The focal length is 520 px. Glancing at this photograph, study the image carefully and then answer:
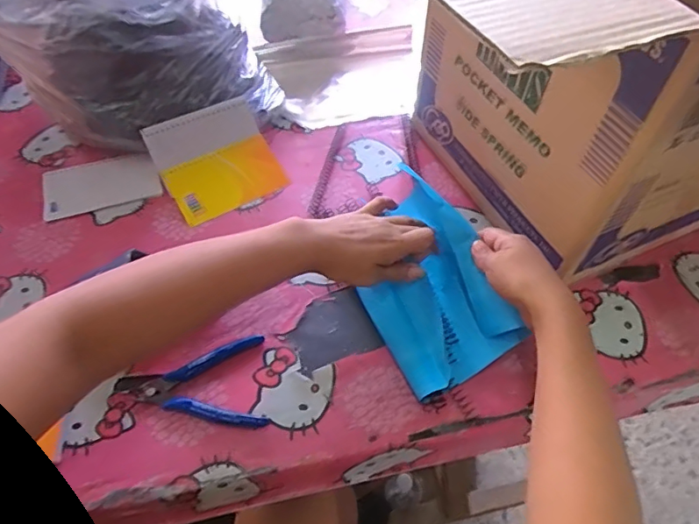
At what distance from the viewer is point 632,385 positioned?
1.566ft

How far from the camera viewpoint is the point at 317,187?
0.615m

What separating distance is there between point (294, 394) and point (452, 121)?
1.165 ft

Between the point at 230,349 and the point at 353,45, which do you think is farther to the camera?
the point at 353,45

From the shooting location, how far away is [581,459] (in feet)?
1.104

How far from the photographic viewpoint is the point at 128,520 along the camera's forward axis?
1.399 ft

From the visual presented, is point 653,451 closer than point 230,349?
No

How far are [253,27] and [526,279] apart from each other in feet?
1.914

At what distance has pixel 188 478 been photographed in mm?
426

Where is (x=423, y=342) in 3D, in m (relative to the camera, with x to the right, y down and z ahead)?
(0.067, 0.073, 0.468)

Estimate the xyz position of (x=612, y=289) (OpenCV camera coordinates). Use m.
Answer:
(0.278, 0.029, 0.544)

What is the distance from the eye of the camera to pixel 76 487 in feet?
1.385

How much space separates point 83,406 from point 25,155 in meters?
0.369

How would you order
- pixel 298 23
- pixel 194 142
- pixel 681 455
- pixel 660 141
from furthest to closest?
1. pixel 681 455
2. pixel 298 23
3. pixel 194 142
4. pixel 660 141

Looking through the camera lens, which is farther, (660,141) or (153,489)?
(153,489)

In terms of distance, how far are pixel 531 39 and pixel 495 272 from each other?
0.685ft

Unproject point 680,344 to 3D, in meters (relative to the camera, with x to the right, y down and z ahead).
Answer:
(0.325, 0.081, 0.506)

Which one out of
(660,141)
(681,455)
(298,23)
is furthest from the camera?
(681,455)

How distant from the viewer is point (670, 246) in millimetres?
578

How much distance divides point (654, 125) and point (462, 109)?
23.5 cm

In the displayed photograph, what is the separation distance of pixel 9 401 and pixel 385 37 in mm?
695

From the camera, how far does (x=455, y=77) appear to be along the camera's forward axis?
0.560 meters

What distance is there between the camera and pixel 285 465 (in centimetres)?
43.5
